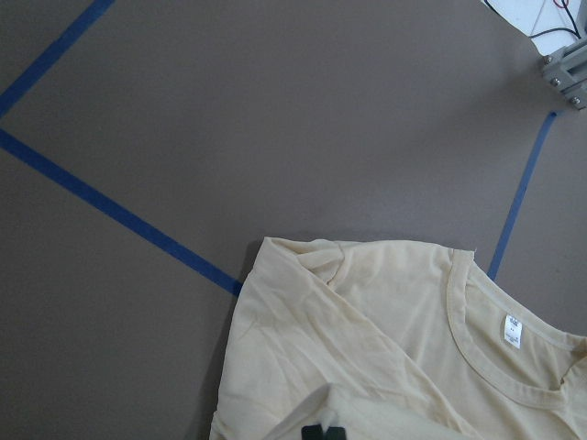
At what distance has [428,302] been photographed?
363 mm

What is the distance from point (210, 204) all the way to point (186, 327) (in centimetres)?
8.9

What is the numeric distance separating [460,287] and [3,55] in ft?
1.281

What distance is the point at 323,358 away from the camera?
0.315 m

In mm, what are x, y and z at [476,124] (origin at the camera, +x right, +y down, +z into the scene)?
(183, -99, 427)

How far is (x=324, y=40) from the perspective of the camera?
37.9 cm

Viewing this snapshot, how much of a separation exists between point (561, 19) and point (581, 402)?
596 millimetres

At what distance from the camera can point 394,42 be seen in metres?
0.408

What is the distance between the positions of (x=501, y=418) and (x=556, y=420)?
0.216ft

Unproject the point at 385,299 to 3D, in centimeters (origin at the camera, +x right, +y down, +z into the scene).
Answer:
(7.5, 6.3, 34.7)

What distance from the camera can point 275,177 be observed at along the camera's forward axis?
337 mm

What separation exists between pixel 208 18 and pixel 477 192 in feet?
0.944

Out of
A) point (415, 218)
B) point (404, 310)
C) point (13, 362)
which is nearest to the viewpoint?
point (13, 362)

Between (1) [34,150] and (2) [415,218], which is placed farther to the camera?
(2) [415,218]

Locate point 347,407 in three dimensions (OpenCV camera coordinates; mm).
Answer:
(26, 90, 207)

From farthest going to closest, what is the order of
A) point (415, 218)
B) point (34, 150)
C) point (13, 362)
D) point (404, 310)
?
point (415, 218), point (404, 310), point (34, 150), point (13, 362)

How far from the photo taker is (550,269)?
42.6cm

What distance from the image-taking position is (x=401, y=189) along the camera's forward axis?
379 millimetres

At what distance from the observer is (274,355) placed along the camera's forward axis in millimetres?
305

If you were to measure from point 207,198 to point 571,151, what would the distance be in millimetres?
409

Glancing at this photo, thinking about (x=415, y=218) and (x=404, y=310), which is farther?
(x=415, y=218)

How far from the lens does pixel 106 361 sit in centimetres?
27.0

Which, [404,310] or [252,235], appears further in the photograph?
[404,310]
